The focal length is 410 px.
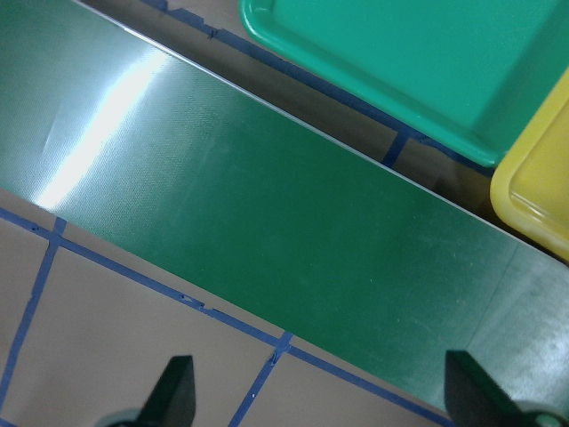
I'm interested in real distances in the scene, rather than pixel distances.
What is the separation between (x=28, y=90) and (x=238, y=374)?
318 millimetres

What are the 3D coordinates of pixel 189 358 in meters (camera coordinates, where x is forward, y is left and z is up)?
(0.144, 0.034, -0.050)

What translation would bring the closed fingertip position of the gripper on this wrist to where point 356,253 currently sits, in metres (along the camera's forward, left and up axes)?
(0.148, -0.041, 0.028)

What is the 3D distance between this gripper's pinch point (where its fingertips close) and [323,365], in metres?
0.278

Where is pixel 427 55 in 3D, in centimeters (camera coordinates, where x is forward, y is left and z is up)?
(33.1, -11.3, 12.7)

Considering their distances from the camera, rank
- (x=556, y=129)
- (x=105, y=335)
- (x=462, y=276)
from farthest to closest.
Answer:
(x=105, y=335), (x=556, y=129), (x=462, y=276)

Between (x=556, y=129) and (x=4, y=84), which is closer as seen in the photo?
(x=4, y=84)

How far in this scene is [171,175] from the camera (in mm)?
302

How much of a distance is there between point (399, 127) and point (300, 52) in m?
0.104

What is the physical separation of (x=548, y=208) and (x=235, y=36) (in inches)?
11.95

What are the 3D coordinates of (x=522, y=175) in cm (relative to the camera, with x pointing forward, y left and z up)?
(35.1, -20.1, 3.2)

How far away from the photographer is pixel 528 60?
327mm

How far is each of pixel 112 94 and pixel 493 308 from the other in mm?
319

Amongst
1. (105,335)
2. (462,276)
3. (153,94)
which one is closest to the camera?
(153,94)

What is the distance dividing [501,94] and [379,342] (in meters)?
0.223

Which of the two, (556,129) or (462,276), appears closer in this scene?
(462,276)

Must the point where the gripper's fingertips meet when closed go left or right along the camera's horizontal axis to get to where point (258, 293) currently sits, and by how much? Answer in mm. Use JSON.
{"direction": "left", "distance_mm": 34}

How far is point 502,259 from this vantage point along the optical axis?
30.2cm

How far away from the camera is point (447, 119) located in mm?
341

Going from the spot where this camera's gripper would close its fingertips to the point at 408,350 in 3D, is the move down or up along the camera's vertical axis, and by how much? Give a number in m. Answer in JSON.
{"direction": "down", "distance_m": 0.050}

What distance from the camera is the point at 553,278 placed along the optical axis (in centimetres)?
30.3

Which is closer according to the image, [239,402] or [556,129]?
[556,129]

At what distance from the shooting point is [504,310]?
31.3 cm

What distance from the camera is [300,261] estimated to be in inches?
12.32

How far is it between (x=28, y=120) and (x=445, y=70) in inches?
12.63

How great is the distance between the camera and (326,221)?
303 mm

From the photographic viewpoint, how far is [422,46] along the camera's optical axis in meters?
0.330
